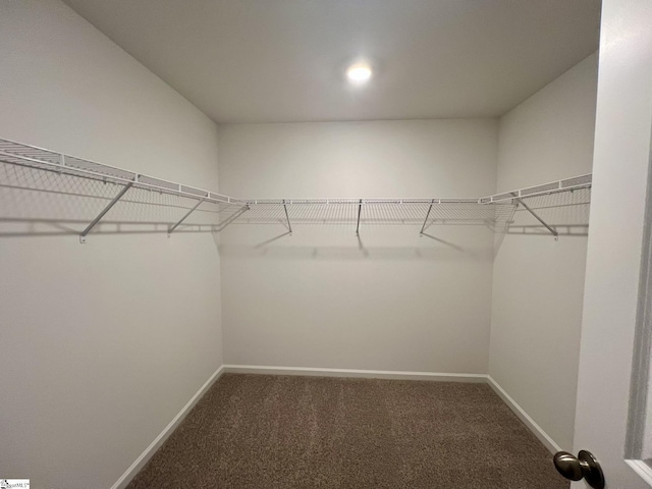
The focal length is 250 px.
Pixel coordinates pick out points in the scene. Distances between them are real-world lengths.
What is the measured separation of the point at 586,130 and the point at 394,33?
48.8 inches

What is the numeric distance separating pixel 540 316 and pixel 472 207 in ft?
3.40

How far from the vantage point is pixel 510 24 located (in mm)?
1216

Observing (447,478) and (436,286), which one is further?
(436,286)

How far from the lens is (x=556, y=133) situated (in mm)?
1648

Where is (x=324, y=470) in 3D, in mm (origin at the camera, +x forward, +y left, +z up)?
(1526, 9, -1384)

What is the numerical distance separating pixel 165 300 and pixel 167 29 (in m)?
1.59

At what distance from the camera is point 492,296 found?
92.7 inches

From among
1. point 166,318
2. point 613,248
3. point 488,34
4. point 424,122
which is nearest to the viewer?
point 613,248

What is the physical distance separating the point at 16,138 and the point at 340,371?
104 inches

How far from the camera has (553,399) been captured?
1644 mm

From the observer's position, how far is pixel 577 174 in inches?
59.1

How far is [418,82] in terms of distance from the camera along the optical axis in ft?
5.59

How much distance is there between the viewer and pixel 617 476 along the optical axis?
1.47 ft

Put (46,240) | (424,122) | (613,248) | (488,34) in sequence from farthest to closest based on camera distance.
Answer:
(424,122)
(488,34)
(46,240)
(613,248)

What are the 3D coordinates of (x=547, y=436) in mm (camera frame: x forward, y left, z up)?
(1688, -1502, -1302)

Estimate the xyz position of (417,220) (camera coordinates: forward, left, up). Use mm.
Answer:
(2377, -871, 229)

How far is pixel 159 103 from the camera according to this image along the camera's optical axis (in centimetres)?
168

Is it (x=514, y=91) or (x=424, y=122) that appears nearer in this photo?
(x=514, y=91)

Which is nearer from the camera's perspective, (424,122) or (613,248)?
(613,248)

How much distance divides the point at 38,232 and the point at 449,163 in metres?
2.76

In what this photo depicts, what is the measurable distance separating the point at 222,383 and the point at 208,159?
6.95 ft

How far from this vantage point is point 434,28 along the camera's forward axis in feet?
4.08
